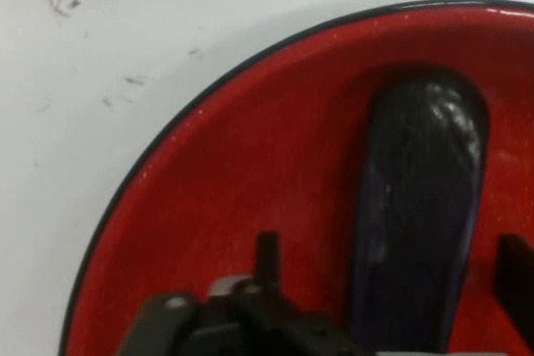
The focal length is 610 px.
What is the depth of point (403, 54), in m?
0.200
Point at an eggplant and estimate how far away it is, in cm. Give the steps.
Location: (422, 198)
Opposite edges: (358, 203), (477, 217)
Size in the image = sqrt((477 - 358)^2 + (217 - 203)^2) = 120 px
Real size ≈ 3.5 cm
Distance = focal length * real size / size in the image = 610 * 3.5 / 120 = 17.8 cm
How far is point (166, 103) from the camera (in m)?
0.238
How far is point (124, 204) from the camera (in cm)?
19.6
